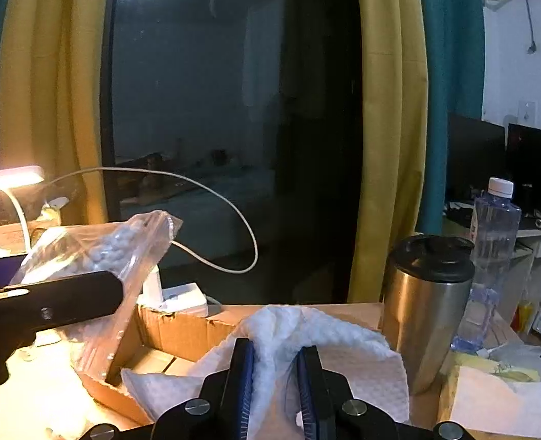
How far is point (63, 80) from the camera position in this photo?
476 millimetres

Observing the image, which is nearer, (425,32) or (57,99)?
(57,99)

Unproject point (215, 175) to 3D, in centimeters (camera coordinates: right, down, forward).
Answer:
(-14.6, -12.0, 83.8)

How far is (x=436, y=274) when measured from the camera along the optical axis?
0.795 feet

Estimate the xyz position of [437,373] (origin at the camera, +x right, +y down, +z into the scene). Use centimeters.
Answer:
(18.7, 16.3, 28.2)

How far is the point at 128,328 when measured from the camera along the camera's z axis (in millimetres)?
348

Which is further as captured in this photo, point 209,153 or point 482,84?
point 482,84

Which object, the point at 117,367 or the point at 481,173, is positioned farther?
the point at 481,173

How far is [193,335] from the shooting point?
13.43 inches

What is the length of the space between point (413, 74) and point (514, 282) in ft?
3.399

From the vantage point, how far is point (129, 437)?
0.211 feet

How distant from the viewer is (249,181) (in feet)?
2.935

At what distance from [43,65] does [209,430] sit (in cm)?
68.8

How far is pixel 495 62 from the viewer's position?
136.9cm

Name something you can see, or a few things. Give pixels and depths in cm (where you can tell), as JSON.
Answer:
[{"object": "steel tumbler", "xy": [424, 308], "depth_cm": 25.3}, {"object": "box", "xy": [170, 334], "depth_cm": 35.3}, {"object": "white quilted paper towel", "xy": [278, 339], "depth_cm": 11.5}, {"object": "water bottle", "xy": [491, 247]}]

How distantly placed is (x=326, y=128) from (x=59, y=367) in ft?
3.080

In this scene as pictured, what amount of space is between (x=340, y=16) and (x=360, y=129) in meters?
0.417

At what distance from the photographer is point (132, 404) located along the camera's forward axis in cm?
22.6
